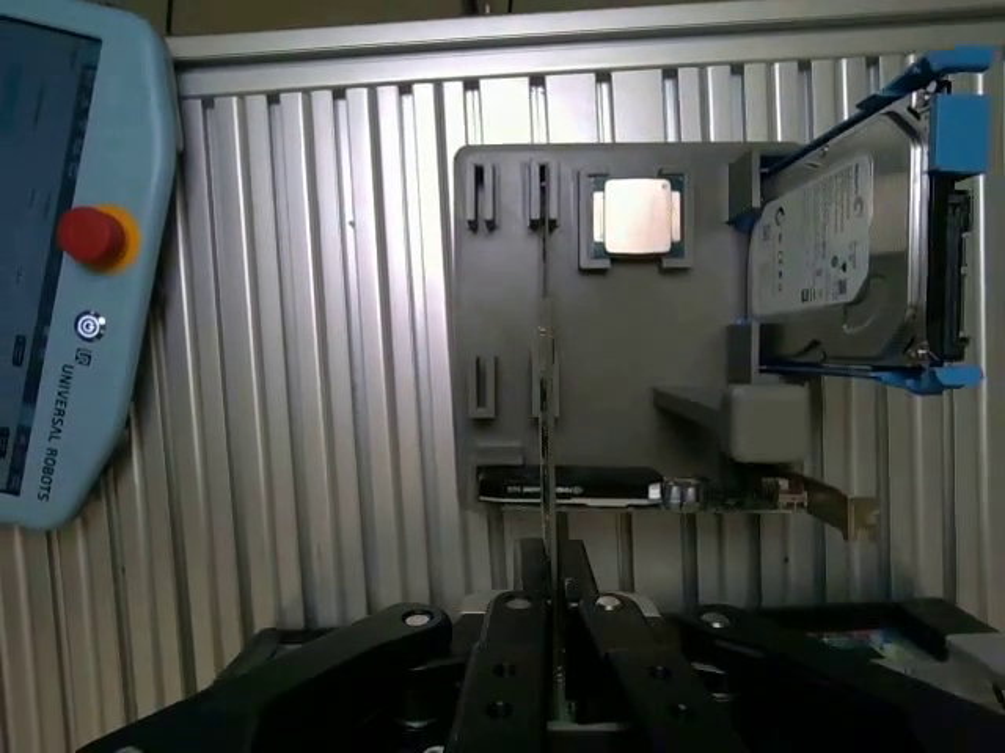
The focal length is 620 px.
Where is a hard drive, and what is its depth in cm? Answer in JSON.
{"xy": [856, 239], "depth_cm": 25.0}
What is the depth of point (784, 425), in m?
0.229
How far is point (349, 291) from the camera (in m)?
0.379
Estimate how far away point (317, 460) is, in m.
0.382
